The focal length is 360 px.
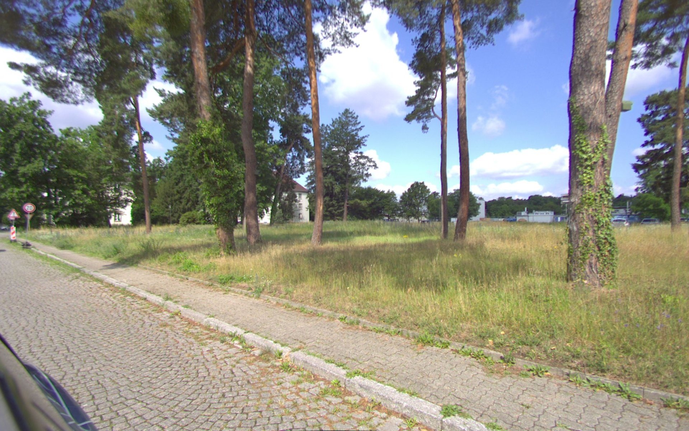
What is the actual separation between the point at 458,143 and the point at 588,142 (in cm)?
1195

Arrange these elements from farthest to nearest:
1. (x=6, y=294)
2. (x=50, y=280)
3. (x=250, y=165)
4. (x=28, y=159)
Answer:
(x=28, y=159)
(x=250, y=165)
(x=50, y=280)
(x=6, y=294)

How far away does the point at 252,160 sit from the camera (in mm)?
18484

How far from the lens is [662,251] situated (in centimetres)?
849

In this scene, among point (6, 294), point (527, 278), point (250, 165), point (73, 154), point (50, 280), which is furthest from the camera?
point (73, 154)

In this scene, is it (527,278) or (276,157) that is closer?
(527,278)

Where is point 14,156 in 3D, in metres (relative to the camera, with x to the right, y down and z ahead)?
(-42.07, -7.22, 46.33)

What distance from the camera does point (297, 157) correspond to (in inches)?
2402

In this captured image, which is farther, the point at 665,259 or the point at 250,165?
the point at 250,165

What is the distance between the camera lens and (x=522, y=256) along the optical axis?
9780 mm

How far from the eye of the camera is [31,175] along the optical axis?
140ft

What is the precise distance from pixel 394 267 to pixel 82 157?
195ft

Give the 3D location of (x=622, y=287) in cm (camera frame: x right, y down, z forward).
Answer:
(402, 101, 507)

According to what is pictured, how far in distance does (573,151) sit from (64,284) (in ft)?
37.3

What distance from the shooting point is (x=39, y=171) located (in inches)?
1681

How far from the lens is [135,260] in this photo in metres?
13.0

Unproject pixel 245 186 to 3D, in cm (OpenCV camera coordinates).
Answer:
(-482, -137, 1851)

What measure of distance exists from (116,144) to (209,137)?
28.3 meters

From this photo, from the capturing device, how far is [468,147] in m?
16.9

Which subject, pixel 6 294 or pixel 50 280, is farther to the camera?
pixel 50 280

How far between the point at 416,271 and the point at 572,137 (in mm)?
3984

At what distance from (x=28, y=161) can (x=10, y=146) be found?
3.17 m

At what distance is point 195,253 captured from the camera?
44.5 feet
